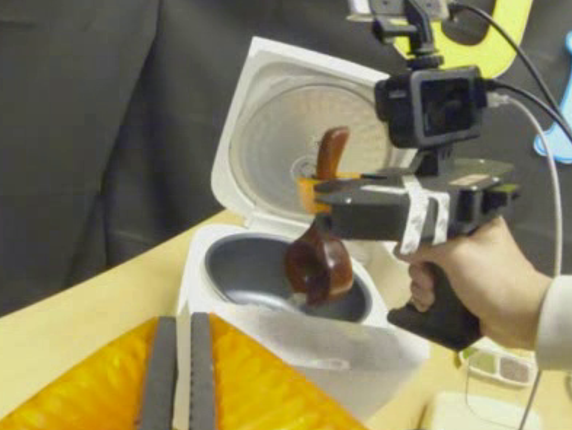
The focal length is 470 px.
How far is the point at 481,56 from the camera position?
2.879ft

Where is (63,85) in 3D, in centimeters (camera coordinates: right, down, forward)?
(-45.8, -29.5, 84.4)

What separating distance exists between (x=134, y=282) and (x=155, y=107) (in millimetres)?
574

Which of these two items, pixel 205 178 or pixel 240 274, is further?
pixel 205 178

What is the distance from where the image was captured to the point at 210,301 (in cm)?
44.8

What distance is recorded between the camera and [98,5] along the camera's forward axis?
0.82m

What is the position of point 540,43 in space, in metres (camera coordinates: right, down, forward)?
(0.579, -0.376, 0.846)

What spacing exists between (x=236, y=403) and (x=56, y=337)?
51.6cm

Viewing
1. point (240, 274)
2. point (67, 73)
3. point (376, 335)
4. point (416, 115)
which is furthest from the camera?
point (67, 73)

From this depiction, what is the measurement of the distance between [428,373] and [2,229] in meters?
0.90

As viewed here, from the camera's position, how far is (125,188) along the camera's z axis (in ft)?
3.83

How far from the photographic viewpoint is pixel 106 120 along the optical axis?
1012mm

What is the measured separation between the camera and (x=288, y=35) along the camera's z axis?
97.5 cm

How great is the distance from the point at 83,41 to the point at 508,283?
91.3 centimetres

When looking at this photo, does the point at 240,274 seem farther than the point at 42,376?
Yes

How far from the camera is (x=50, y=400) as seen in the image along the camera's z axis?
96 millimetres

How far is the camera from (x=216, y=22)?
98.9 cm
